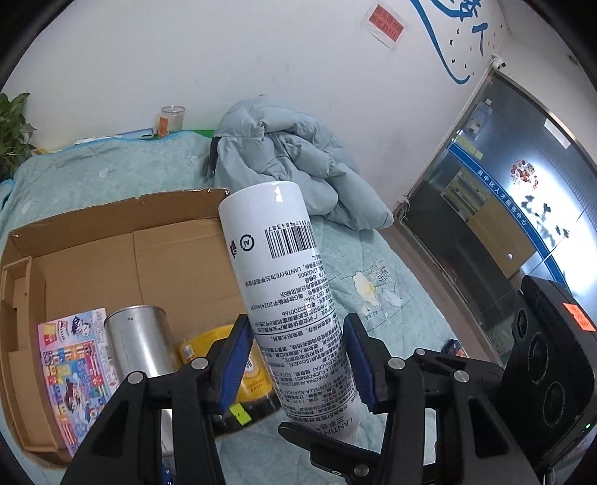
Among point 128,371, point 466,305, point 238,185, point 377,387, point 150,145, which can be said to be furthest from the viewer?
point 466,305

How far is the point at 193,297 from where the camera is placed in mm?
356

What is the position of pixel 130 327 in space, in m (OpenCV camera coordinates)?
(-0.193, 0.080, 0.205)

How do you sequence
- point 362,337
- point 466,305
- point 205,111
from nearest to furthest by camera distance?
1. point 362,337
2. point 205,111
3. point 466,305

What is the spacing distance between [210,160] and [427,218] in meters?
2.62

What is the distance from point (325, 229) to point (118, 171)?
635mm

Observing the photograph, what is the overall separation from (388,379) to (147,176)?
0.68 metres

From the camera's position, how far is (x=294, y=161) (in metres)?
0.54

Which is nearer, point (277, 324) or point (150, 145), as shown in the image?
point (277, 324)

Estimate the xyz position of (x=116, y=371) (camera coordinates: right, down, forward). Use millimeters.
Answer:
(-224, 139, 190)

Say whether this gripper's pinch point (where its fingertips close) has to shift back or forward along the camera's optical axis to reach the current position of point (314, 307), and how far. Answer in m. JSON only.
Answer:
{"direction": "back", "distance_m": 0.026}

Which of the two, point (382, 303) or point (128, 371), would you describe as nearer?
point (128, 371)

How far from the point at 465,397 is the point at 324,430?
0.08 meters

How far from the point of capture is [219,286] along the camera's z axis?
15.32 inches

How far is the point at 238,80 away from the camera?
0.68 metres

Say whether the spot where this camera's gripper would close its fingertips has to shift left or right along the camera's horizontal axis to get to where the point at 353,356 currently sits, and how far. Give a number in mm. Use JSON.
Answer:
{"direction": "right", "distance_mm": 26}

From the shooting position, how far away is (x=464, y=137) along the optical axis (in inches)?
71.14

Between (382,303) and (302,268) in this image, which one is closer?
(302,268)

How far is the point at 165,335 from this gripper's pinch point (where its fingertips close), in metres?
0.21

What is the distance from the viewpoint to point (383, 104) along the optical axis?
1158 millimetres

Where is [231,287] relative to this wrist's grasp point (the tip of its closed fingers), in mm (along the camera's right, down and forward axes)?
(-120, 17, 267)

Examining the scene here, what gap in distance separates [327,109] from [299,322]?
123.9 cm

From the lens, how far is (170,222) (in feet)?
1.36

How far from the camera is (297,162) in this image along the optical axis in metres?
0.54

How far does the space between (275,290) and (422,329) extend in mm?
575

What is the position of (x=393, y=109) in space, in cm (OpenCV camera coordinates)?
(64.6, -101.5, 123.5)

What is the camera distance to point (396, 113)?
4.191 ft
